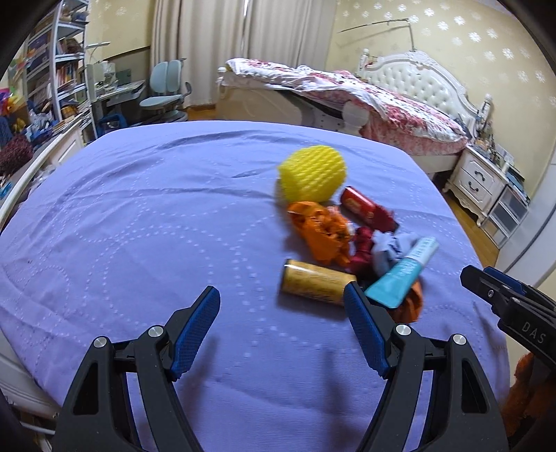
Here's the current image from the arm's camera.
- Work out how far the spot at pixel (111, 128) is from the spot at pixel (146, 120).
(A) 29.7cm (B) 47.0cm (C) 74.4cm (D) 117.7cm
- C
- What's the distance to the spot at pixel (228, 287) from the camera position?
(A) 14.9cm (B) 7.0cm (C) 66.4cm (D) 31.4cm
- A
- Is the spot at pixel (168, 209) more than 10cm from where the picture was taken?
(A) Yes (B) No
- A
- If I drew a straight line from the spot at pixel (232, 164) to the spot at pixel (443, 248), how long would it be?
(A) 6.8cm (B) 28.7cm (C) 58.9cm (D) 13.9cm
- B
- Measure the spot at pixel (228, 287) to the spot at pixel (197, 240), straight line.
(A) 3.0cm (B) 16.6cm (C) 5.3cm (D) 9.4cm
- C
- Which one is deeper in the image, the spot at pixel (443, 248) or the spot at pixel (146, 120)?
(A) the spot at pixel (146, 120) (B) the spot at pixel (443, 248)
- A
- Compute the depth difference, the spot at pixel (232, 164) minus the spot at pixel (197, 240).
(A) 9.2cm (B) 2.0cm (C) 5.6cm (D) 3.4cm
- A
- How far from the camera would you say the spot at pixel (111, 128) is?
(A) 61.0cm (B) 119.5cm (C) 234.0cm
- B
